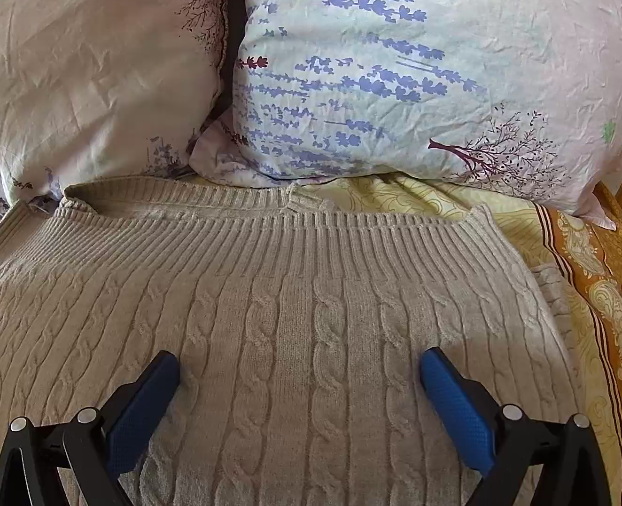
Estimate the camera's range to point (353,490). Point (353,490) sits about 7.0 centimeters away.
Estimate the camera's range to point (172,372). Point (172,372) sits about 9.5 centimeters away.
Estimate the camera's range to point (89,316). Point (89,316) sits about 11.3 centimeters away.
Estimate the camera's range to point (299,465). Point (299,465) sits about 7.7 centimeters away.
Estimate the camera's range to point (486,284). Point (486,284) sits about 13.5 centimeters away.
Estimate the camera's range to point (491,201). Point (491,201) sits about 21.1 centimeters away.
